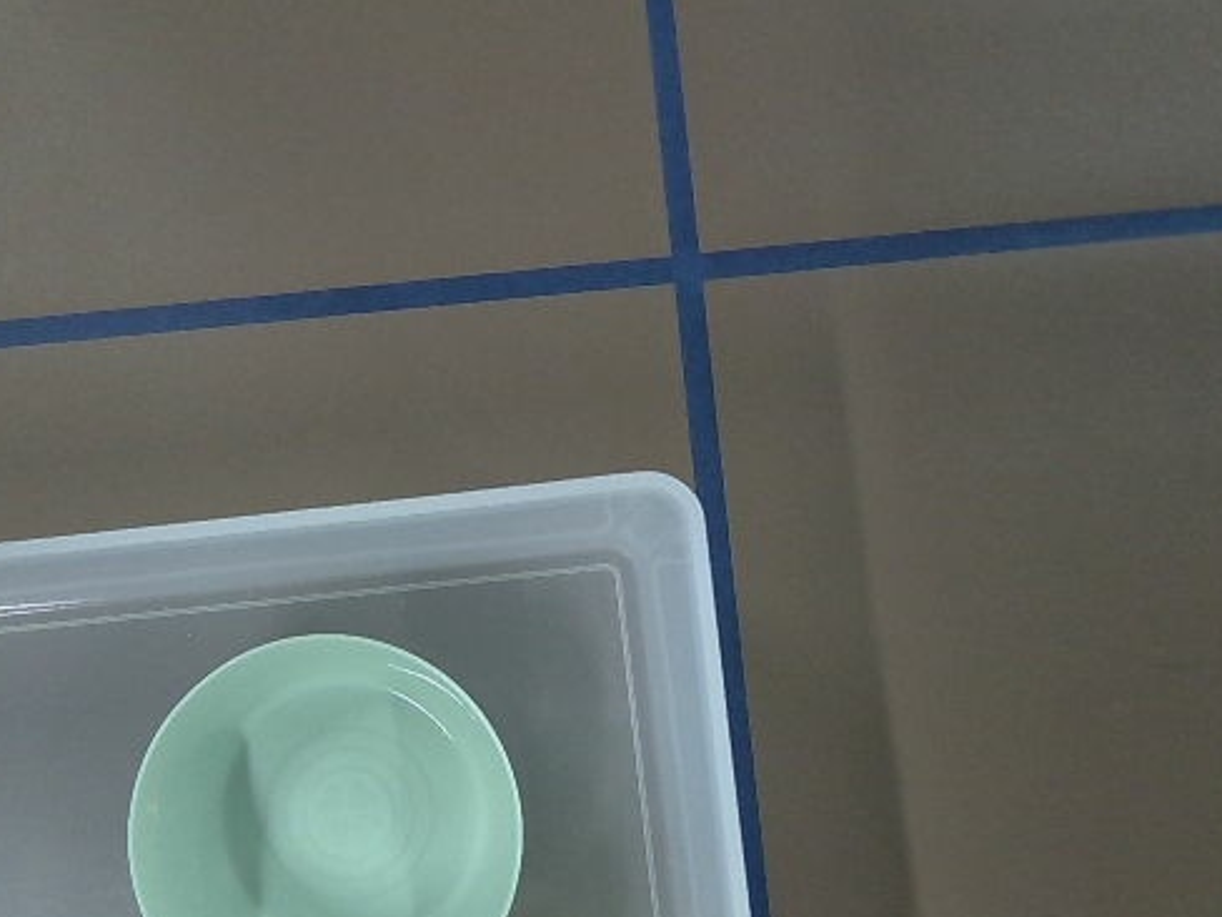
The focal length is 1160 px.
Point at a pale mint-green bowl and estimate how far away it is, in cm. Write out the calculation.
Location: (324, 823)
Endpoints: (128, 836), (522, 836)
Apparent size = 522 - 128 = 394 px
Physical size ~ 12.0 cm
Depth = focal length * physical size / apparent size = 1160 * 12.0 / 394 = 35.3 cm
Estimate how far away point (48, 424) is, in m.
0.410
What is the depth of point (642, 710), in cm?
39.1
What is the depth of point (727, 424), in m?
0.400
